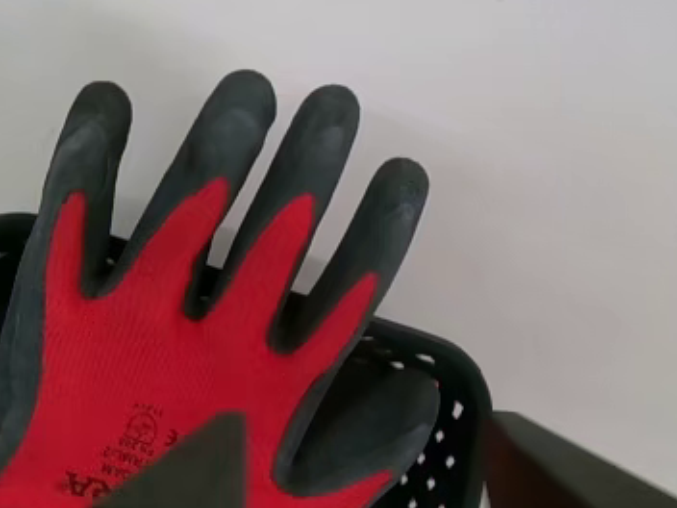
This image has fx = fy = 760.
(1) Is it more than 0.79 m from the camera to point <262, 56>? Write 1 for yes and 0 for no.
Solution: 0
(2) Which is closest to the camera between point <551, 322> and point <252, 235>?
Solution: Point <252, 235>
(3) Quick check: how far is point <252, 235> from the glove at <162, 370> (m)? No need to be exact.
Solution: About 0.05 m
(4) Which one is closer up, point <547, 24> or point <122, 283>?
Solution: Point <122, 283>
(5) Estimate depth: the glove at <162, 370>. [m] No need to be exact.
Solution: About 0.20 m
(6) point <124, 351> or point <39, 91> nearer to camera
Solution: Point <124, 351>
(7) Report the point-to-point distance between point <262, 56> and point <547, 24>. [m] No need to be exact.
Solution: About 0.15 m
